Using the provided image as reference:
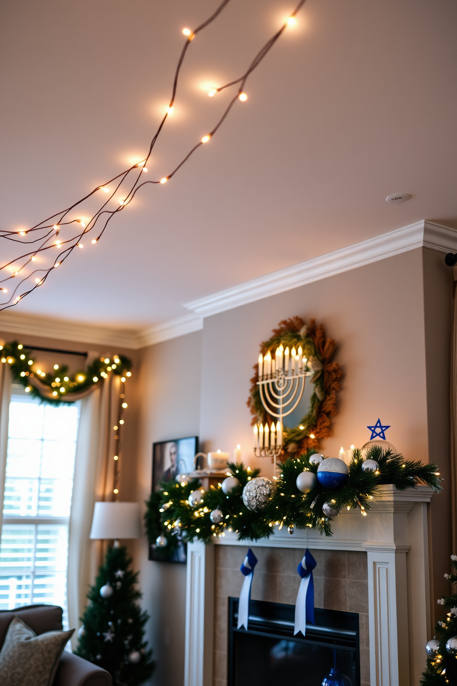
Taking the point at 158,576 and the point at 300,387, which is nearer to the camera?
the point at 300,387

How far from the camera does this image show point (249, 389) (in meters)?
4.56

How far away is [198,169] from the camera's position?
3.04m

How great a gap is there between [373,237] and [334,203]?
0.50 meters

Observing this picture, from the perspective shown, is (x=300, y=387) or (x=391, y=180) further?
(x=300, y=387)

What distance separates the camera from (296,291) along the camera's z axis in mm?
4316

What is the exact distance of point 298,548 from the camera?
378cm

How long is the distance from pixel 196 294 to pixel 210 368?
0.56 m

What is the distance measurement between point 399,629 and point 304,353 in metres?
1.60

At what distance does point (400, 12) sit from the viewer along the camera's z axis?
2045mm

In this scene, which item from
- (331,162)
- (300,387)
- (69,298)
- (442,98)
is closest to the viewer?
(442,98)

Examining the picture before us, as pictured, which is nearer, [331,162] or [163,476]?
[331,162]

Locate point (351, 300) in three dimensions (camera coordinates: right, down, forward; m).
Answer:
(0.73, -0.25, 3.91)

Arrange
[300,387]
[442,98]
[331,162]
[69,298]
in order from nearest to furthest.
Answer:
[442,98], [331,162], [300,387], [69,298]

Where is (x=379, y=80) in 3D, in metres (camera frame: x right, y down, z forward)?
(0.54, -0.94, 2.37)

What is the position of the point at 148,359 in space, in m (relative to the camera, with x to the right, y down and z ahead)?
(-0.74, 0.15, 6.07)

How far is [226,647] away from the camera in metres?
4.16

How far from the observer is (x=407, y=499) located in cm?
318

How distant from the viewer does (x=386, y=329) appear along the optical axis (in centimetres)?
366

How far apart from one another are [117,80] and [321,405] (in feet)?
7.27

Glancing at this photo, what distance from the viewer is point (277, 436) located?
403 centimetres

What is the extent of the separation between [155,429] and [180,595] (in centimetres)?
140

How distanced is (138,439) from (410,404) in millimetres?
3178
